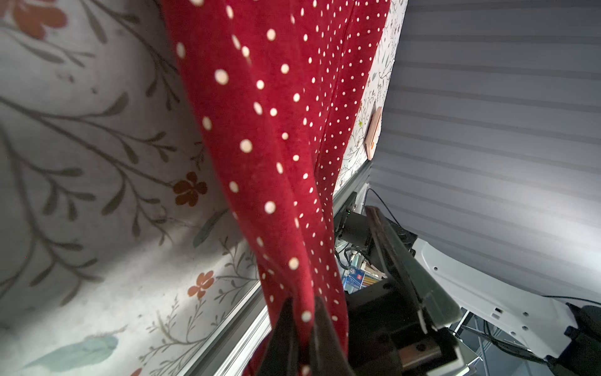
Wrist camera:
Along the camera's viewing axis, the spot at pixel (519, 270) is 0.594 m out.
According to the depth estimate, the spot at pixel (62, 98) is 0.061 m from the camera.
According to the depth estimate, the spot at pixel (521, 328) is 0.298 m from the camera.
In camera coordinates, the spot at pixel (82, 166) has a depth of 0.069 m.
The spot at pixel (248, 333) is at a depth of 0.214 m.
